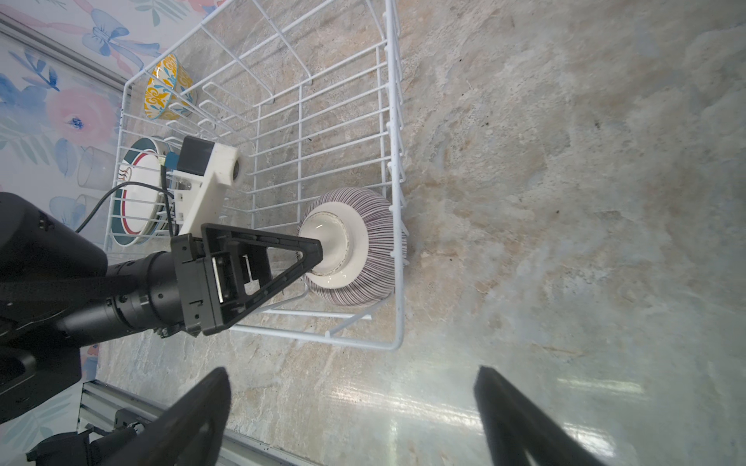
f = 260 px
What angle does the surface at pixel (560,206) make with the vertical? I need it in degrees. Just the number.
90
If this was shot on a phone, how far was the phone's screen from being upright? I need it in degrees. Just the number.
63
